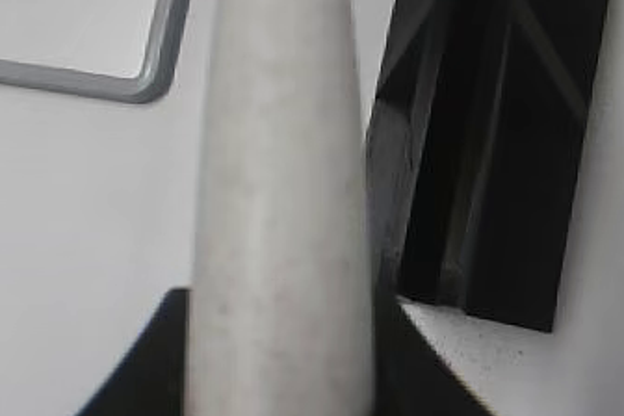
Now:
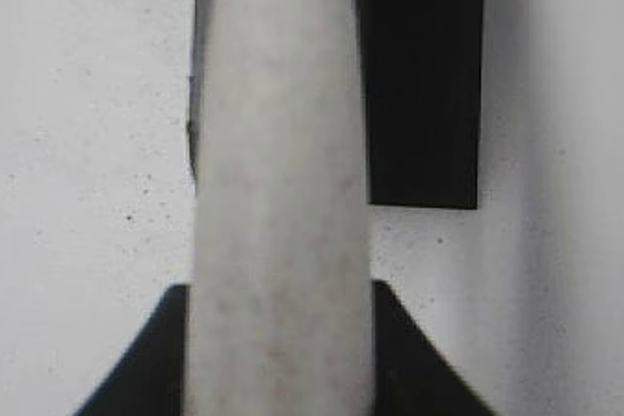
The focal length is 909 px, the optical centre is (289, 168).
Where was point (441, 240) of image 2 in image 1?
[522, 351]
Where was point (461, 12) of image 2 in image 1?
[559, 180]
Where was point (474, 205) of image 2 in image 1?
[551, 329]
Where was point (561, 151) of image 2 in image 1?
out of view
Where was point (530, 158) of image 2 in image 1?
[599, 300]
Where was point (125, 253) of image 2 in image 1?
hidden
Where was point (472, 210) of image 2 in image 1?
[549, 333]
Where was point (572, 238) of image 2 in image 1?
out of view
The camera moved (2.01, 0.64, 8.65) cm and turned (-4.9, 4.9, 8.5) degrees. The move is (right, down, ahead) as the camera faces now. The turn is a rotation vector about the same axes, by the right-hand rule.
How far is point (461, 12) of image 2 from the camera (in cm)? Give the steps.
In image 1: (559, 180)
Lens distortion: small
Corrected for the turn = (559, 180) rotated by (4.9, -4.9, -8.5) degrees = (471, 69)
Parallax in y = 69 - 12 = 57 px
Pixels from centre = 69 - 168 = -99 px
Depth = (focal length × move down - pixels from centre × move ahead) / parallax = (909 × 0.64 - (-99) × 8.65) / 57 = (581.76 - (-856.35)) / 57 = 1438.11 / 57 = 25.2 cm
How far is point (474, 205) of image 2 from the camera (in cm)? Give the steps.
In image 1: (551, 329)
Lens distortion: small
Corrected for the turn = (551, 329) rotated by (4.9, -4.9, -8.5) degrees = (481, 214)
Parallax in y = 214 - 205 = 9 px, too small to triangulate
Depth by eye ≈ 24.8 cm
